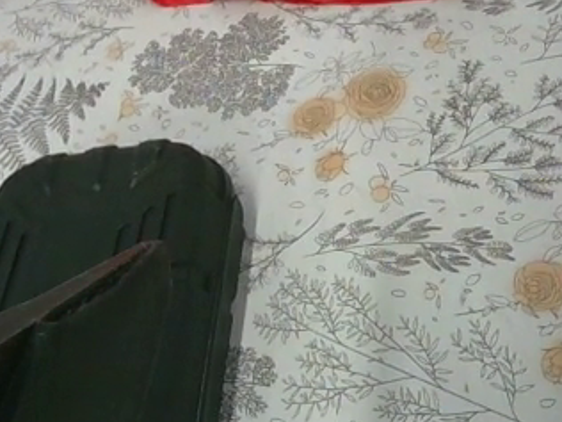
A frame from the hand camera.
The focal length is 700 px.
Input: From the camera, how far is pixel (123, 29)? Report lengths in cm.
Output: around 53.9 cm
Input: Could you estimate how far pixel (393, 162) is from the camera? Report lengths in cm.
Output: around 40.1 cm
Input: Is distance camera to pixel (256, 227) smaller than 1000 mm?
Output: yep
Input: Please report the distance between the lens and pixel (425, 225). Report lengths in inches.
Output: around 14.8 in
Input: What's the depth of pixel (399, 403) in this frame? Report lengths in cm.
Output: around 34.0 cm
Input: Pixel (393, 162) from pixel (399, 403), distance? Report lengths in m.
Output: around 0.136 m
